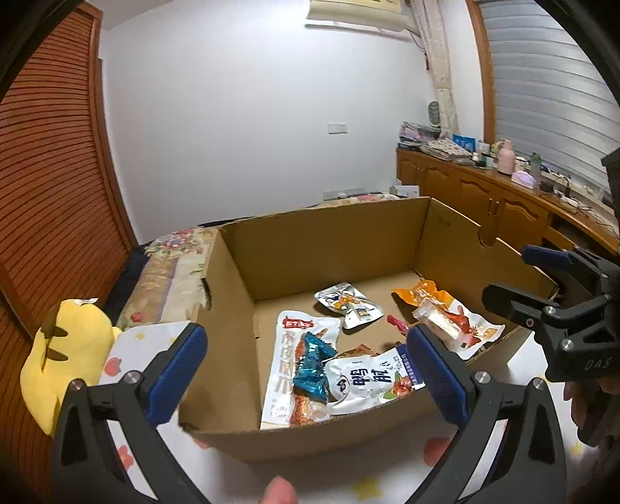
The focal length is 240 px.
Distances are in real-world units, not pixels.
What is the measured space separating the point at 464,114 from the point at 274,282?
83.65 inches

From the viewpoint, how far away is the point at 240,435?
84 millimetres

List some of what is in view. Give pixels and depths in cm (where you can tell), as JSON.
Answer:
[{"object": "yellow plush toy", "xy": [65, 349]}, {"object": "silver packet", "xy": [348, 304], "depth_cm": 29.2}, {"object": "blue foil packet", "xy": [310, 368], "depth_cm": 20.3}, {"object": "wooden cabinet", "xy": [484, 197], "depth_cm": 115.3}, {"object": "open cardboard box", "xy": [329, 240], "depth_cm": 31.1}]

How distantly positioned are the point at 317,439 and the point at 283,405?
0.284 feet

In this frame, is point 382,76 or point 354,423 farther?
point 382,76

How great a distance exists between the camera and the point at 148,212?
1.73m

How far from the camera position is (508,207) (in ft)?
3.21

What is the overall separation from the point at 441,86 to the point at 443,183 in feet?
2.94

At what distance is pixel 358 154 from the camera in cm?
194.5

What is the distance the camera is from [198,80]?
4.272 ft

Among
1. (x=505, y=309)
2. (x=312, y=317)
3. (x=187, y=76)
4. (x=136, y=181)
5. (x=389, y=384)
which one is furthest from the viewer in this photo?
(x=136, y=181)

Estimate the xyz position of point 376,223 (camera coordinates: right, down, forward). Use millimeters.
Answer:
(92, -46, 314)

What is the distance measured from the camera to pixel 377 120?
5.924ft

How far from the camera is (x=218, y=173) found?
1.75 meters

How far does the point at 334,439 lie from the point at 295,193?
2010 millimetres

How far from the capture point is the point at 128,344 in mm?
262

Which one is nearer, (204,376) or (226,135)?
(204,376)

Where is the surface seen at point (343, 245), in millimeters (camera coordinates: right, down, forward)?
(48, -16, 320)
